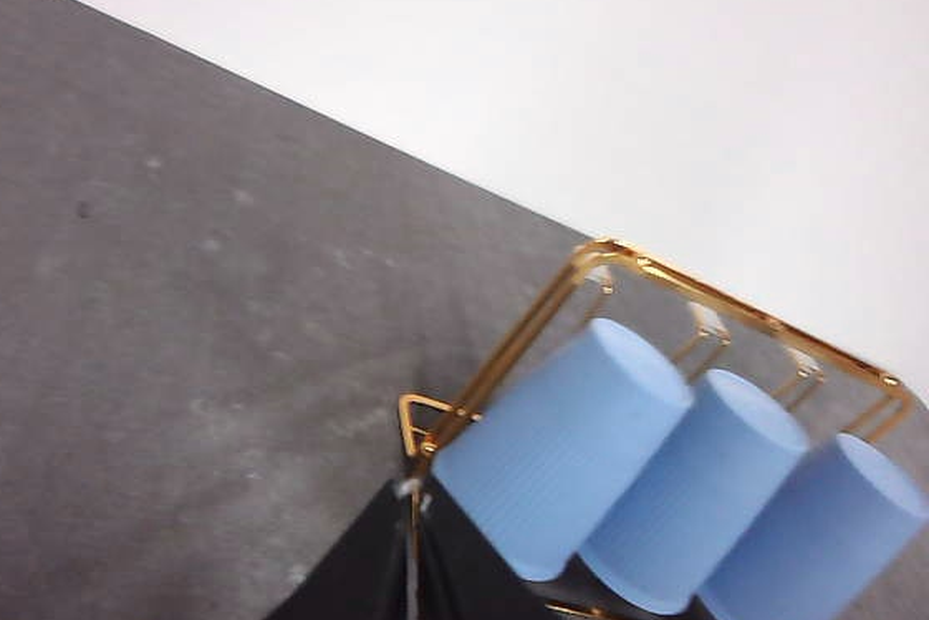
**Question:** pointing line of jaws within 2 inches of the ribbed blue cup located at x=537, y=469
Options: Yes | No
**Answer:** No

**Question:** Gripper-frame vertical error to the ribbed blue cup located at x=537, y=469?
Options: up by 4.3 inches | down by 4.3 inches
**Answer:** down by 4.3 inches

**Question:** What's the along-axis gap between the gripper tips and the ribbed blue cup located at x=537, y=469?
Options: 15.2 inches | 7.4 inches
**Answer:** 7.4 inches

